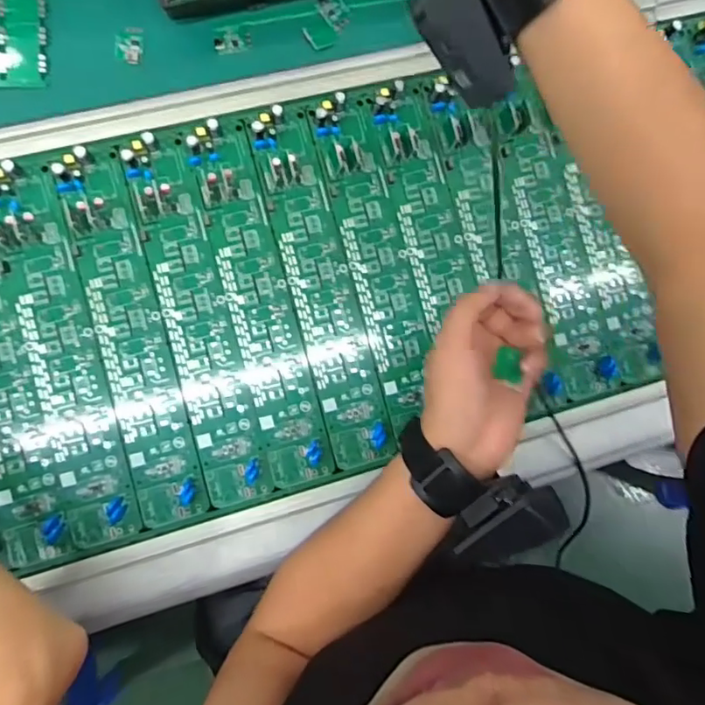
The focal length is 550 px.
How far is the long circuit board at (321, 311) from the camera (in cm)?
41.5
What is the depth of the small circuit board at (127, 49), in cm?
40.5
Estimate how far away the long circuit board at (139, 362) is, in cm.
40.1
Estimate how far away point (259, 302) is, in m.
0.41
